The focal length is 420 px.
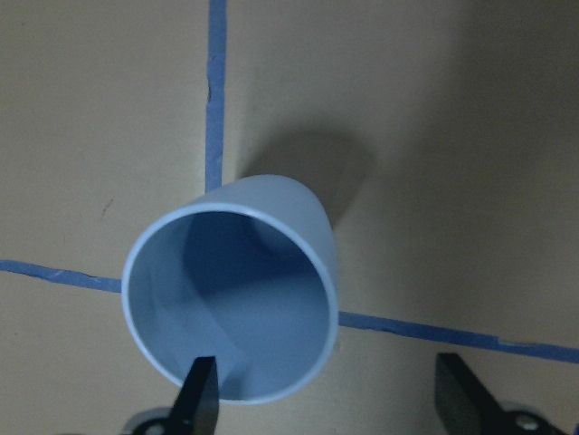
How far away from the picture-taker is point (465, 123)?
210mm

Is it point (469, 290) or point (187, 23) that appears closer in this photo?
point (187, 23)

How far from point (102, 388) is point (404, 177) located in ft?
0.840

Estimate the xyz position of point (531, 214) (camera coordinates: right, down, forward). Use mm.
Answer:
(125, -1, 219)

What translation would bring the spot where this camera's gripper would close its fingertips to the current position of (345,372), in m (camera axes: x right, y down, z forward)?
(0.021, 0.041, 0.106)

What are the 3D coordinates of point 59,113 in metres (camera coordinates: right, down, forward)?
(-0.135, -0.059, 0.240)

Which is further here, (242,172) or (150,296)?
(242,172)

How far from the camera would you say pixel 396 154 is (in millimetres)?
219

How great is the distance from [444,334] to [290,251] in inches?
4.10

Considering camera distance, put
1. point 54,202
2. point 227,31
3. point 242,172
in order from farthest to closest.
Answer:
point 54,202
point 242,172
point 227,31

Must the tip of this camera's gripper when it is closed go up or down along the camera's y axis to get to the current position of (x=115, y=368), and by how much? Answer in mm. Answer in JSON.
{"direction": "down", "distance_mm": 48}

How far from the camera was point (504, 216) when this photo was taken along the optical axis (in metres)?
0.221

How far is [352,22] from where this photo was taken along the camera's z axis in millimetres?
203

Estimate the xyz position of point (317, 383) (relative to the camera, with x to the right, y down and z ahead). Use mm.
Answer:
(16, 108, 272)

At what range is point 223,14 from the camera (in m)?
0.211

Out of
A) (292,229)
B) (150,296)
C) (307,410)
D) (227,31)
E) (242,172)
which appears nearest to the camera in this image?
(292,229)

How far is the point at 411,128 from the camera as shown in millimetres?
214

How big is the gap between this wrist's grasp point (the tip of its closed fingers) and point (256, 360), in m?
0.029

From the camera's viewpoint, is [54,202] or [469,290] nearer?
[469,290]

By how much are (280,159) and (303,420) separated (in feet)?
0.582

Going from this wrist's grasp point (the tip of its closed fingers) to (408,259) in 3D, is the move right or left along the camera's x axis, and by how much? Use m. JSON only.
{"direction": "right", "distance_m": 0.053}

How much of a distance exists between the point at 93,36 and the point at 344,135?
0.474 ft

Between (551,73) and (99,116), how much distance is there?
0.236 m

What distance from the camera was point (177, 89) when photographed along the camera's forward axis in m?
0.226

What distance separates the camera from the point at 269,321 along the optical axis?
192 millimetres

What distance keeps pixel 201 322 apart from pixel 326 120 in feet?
0.386

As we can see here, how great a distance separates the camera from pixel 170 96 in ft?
0.746
